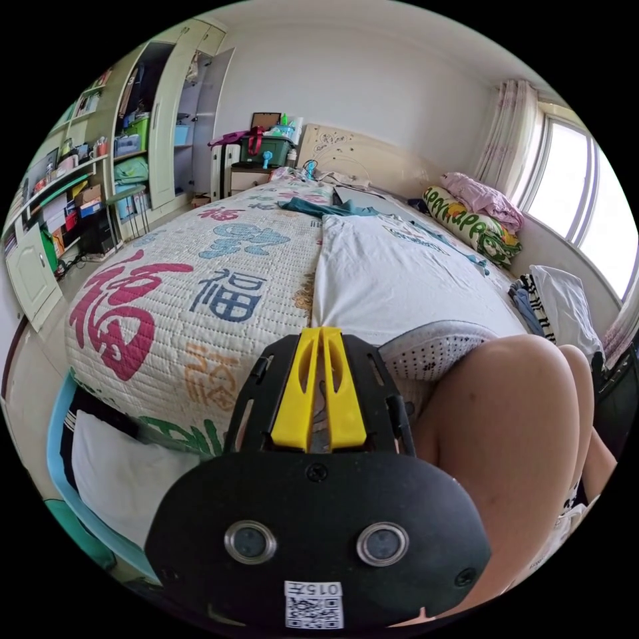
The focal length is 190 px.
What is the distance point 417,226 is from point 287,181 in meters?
1.25

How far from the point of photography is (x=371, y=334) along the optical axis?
260mm

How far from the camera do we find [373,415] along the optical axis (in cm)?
6.7

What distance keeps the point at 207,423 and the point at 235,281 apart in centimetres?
22.7

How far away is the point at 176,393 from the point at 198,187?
3.77 m

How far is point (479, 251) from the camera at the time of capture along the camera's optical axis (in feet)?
4.52

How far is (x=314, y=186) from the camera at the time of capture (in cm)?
143.0

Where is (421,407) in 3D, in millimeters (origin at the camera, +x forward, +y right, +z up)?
(237, 147, -118)

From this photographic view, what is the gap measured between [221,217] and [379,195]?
1.95m

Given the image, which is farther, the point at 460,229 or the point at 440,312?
the point at 460,229

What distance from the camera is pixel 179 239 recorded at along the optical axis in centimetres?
33.8

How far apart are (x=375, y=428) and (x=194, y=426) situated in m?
0.29

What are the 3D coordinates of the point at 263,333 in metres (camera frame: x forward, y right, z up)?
(0.232, -0.074, -0.010)

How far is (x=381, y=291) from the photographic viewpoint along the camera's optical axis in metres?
0.34

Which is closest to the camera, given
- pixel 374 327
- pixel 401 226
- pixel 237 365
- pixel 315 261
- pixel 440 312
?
pixel 237 365

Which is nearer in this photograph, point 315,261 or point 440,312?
point 440,312

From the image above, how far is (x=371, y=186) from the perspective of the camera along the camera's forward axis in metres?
2.24

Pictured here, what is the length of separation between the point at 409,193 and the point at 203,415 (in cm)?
333.7

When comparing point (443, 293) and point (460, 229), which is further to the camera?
point (460, 229)

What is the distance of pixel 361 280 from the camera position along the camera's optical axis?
351mm

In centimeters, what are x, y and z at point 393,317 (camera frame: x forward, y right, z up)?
(29.6, 11.9, 1.5)

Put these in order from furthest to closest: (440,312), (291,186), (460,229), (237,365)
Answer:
(460,229) > (291,186) > (440,312) > (237,365)

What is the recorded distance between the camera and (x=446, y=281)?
0.46 meters
